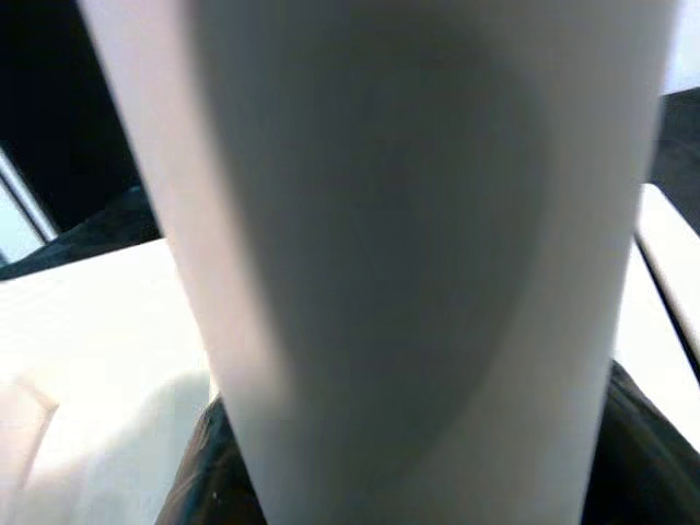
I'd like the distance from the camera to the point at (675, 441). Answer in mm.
61 mm or so.
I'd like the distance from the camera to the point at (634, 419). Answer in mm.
64 mm or so.
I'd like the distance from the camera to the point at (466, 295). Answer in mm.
48 mm or so.
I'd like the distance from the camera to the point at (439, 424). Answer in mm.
55 mm or so.
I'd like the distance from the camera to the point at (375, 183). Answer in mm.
43 mm or so.
